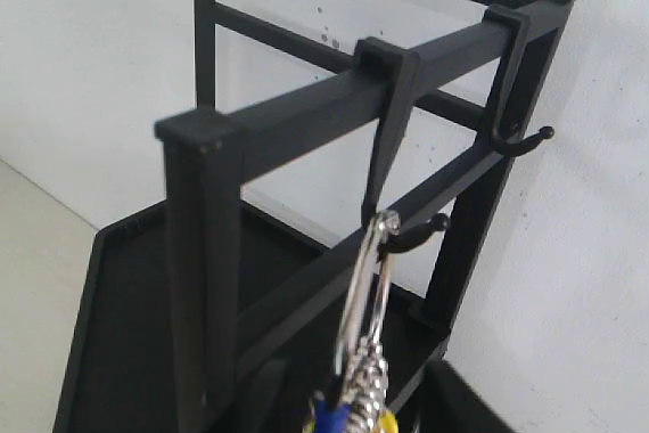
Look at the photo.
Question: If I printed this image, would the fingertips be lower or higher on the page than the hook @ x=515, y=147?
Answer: lower

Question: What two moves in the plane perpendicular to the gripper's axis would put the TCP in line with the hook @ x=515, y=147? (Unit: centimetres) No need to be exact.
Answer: 6 centimetres to the right, 3 centimetres up

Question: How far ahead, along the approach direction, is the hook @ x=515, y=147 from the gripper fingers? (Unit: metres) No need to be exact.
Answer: 0.13 metres

